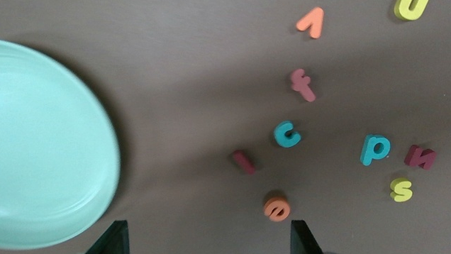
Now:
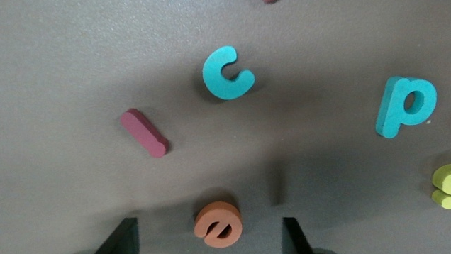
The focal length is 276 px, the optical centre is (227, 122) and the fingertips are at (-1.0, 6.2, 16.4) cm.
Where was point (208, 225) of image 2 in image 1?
[272, 209]
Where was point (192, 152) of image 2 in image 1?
[267, 171]
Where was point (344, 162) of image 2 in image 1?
[343, 177]
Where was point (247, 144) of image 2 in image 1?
[294, 167]
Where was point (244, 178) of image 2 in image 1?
[291, 184]
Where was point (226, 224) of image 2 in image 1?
[281, 208]
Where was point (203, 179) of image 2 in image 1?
[270, 185]
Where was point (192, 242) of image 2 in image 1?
[261, 218]
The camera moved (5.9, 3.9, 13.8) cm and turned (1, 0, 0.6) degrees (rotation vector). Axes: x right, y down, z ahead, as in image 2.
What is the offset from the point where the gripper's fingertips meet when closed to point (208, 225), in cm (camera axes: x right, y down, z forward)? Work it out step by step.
In image 1: (272, 209)
Lens distortion: small
Corrected for the turn = (272, 209) rotated by (-1, 0, -0.6) degrees = (273, 214)
Disparity in x = 273 − 208 = 65 px
Pixels from centre = 273 − 227 = 46 px
Depth = (focal length × move right − pixels from centre × move ahead) ÷ disparity = (276 × 5.9 − 46 × 13.8) ÷ 65 = (1628.4 − 634.8) ÷ 65 = 993.6 ÷ 65 = 15.3 cm
Right of the camera = (x − centre x) × depth ÷ focal length = (208 − 227) × 15.3 ÷ 276 = -1.1 cm
Down from the camera = (y − centre y) × depth ÷ focal length = (225 − 122) × 15.3 ÷ 276 = 5.7 cm
Offset = (right, down, depth) − fingertips = (-1.1, 5.7, 15.3) − (-1.0, 6.2, 16.4) = (-0.1, -0.5, -1.1) cm
Between the fingers? yes
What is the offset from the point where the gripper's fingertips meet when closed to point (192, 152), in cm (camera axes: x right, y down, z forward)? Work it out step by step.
In image 1: (267, 171)
Lens distortion: small
Corrected for the turn = (267, 171) rotated by (-1, 0, -0.6) degrees = (268, 176)
Disparity in x = 268 − 192 = 76 px
Pixels from centre = 268 − 227 = 41 px
Depth = (focal length × move right − pixels from centre × move ahead) ÷ disparity = (276 × 5.9 − 41 × 13.8) ÷ 76 = (1628.4 − 565.8) ÷ 76 = 1062.6 ÷ 76 = 14.0 cm
Right of the camera = (x − centre x) × depth ÷ focal length = (192 − 227) × 14.0 ÷ 276 = -1.8 cm
Down from the camera = (y − centre y) × depth ÷ focal length = (152 − 122) × 14.0 ÷ 276 = 1.5 cm
Offset = (right, down, depth) − fingertips = (-1.8, 1.5, 14.0) − (-1.0, 6.2, 16.4) = (-0.8, -4.7, -2.4) cm
Between the fingers? no
